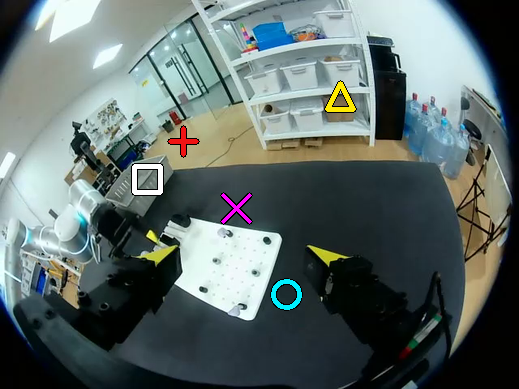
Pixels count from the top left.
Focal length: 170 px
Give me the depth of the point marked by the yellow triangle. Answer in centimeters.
That's 123 centimeters.

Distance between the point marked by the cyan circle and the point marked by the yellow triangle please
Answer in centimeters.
The distance is about 162 centimeters.

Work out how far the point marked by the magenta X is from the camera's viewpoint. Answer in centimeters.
38 centimeters, roughly.

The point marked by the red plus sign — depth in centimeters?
Close to 298 centimeters.

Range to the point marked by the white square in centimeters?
50 centimeters, roughly.

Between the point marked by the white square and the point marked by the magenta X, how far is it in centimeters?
I'd say 35 centimeters.

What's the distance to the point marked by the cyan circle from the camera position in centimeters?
I'd estimate 22 centimeters.

